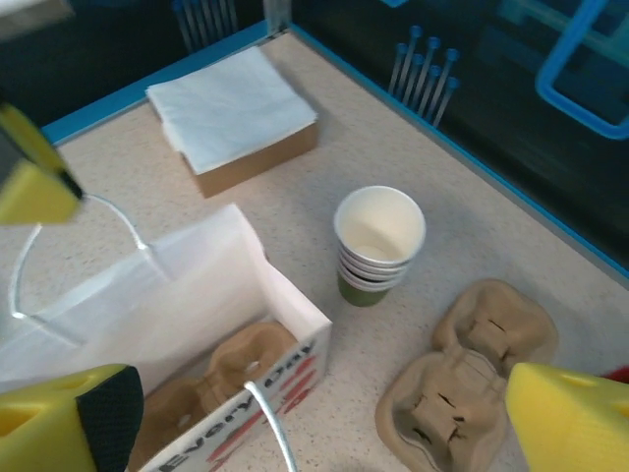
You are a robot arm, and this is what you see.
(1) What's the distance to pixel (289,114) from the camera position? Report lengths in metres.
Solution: 0.599 metres
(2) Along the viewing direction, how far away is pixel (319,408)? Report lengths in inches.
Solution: 17.9 inches
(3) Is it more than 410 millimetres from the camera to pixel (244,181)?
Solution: yes
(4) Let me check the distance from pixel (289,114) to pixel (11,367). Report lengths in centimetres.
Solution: 47.6 centimetres
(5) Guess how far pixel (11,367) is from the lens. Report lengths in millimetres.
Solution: 243 millimetres
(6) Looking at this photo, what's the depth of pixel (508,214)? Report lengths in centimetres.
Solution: 59.1 centimetres
